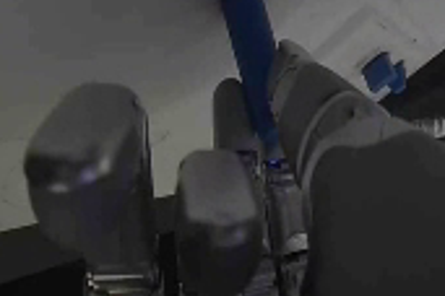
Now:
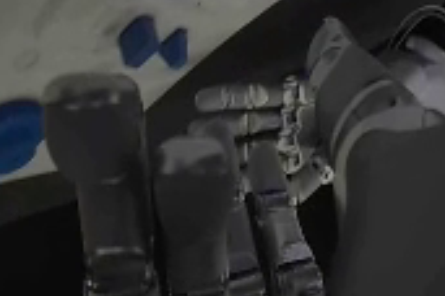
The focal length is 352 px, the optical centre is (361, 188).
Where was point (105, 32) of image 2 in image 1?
[356, 65]
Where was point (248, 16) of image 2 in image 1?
[443, 49]
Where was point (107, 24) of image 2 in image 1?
[359, 59]
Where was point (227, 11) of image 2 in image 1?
[432, 46]
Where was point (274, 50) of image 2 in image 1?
out of view
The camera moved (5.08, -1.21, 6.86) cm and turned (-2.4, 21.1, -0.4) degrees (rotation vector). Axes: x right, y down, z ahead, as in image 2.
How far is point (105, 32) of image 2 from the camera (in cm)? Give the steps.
Same point in image 1: (356, 65)
Lens distortion: too large to triangulate
Estimated depth ≈ 16.0 cm
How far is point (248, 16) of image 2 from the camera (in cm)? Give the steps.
Same point in image 1: (443, 49)
Lens distortion: too large to triangulate
Estimated depth ≈ 27.0 cm
